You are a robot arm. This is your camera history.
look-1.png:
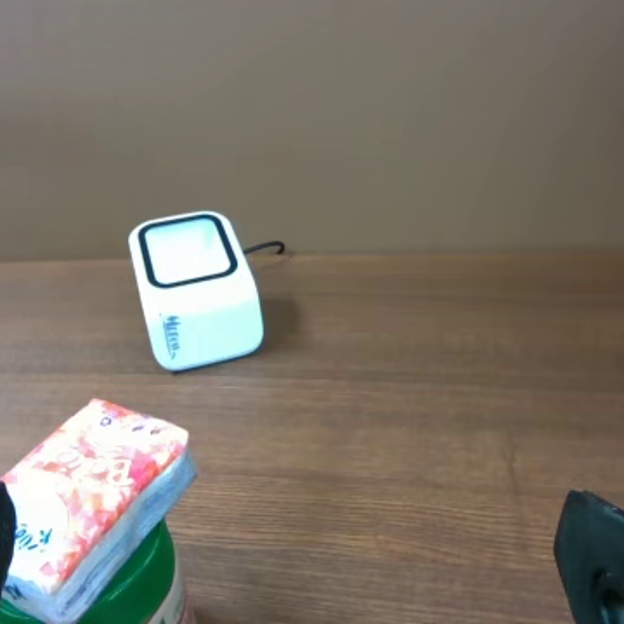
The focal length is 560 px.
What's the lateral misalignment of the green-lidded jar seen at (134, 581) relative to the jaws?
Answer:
The lateral shift required before the jaws line up with the green-lidded jar seen at (134, 581) is 5.1 centimeters left.
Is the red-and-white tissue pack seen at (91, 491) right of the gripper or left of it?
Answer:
For alignment with the red-and-white tissue pack seen at (91, 491), the direction of travel is left.
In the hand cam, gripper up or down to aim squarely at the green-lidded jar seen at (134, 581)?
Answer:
Aiming the end effector at the green-lidded jar seen at (134, 581) requires, in the camera image, a move down.
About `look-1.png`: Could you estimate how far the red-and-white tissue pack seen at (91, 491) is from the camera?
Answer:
The distance between the lens and the red-and-white tissue pack seen at (91, 491) is 18.6 centimeters.
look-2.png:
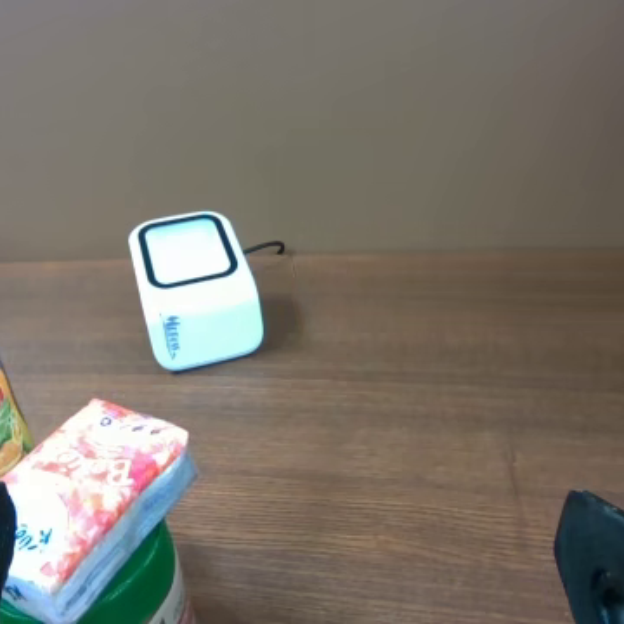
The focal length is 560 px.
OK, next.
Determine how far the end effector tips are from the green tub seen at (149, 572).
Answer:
The separation between the fingertips and the green tub seen at (149, 572) measures 12.4 centimeters.
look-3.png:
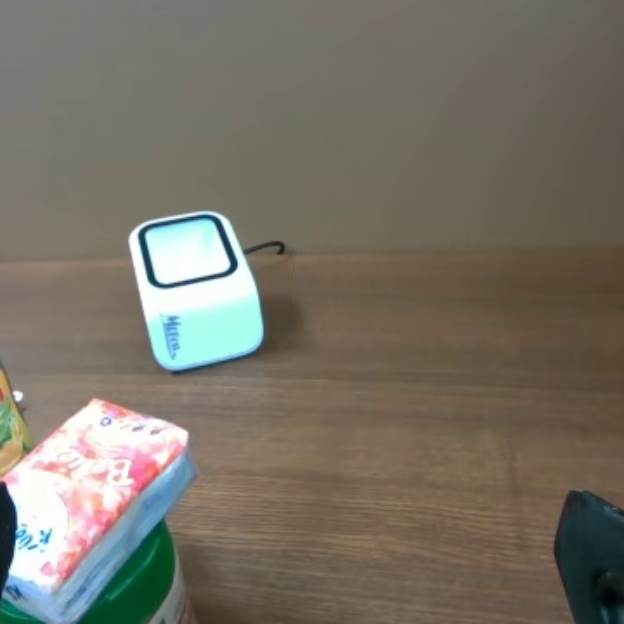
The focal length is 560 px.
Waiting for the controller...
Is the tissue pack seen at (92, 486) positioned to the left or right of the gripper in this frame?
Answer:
Horizontally, the tissue pack seen at (92, 486) is offset from the gripper to the left.
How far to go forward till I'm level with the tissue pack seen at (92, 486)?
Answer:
The axial distance from the jaws to the tissue pack seen at (92, 486) is 7.4 centimeters.
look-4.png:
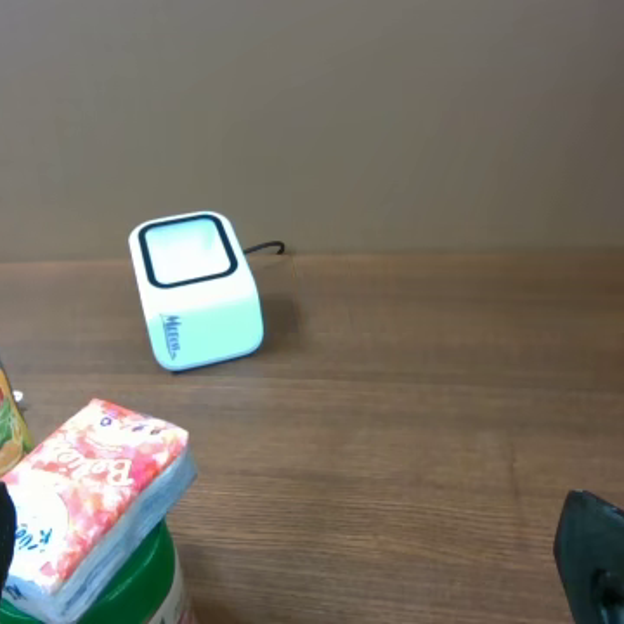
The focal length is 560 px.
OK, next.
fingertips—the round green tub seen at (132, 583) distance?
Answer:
The distance separating the round green tub seen at (132, 583) from the fingertips is 11.9 centimeters.
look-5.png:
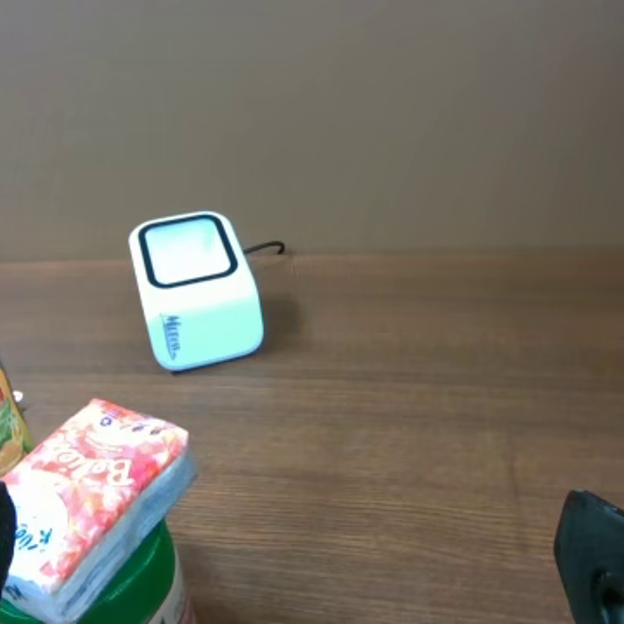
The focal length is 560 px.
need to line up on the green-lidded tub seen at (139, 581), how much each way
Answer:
In the wrist camera view, aligning the jaws with the green-lidded tub seen at (139, 581) takes a move of 5.0 centimeters left and 9.1 centimeters down.
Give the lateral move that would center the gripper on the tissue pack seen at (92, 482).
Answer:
The horizontal offset in the image from the tool tip to the tissue pack seen at (92, 482) is 6.5 centimeters left.
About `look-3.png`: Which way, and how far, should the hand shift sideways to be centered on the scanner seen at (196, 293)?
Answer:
To line the gripper up with the scanner seen at (196, 293), it needs to move 7.0 centimeters left.
